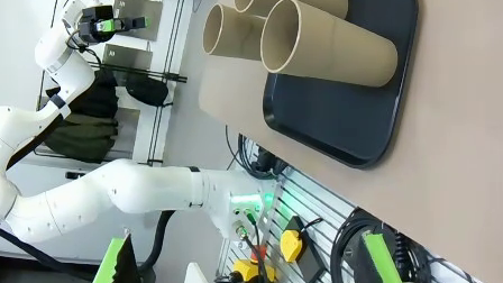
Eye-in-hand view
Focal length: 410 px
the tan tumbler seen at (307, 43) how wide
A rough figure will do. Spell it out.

three inches

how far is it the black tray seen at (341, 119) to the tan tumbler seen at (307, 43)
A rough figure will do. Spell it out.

eight inches

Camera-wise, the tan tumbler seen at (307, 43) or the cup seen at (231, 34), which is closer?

the tan tumbler

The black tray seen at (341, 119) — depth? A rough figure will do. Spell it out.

twenty-three inches

